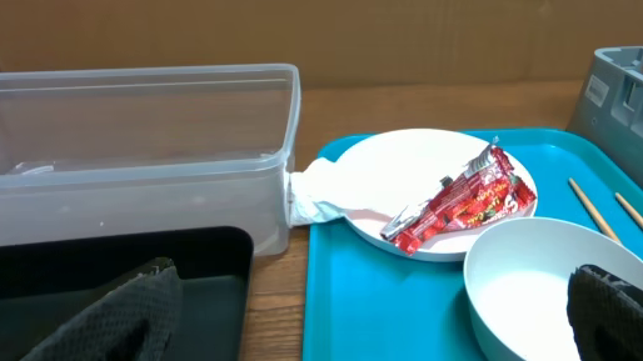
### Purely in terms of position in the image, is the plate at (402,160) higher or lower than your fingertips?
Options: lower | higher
higher

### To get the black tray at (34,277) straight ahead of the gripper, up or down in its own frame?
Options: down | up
down

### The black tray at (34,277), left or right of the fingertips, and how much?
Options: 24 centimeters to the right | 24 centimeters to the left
24 centimeters to the left

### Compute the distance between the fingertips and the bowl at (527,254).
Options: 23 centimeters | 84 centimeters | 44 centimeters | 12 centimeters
23 centimeters

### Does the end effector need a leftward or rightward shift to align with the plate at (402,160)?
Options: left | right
right

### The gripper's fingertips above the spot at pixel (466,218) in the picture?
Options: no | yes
no

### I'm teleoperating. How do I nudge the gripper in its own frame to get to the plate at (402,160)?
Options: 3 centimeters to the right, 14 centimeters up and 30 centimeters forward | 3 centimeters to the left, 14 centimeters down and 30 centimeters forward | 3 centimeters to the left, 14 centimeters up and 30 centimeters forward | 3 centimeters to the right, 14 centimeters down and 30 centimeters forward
3 centimeters to the right, 14 centimeters down and 30 centimeters forward

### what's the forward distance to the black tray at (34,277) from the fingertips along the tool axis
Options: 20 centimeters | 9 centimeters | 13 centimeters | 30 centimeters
13 centimeters

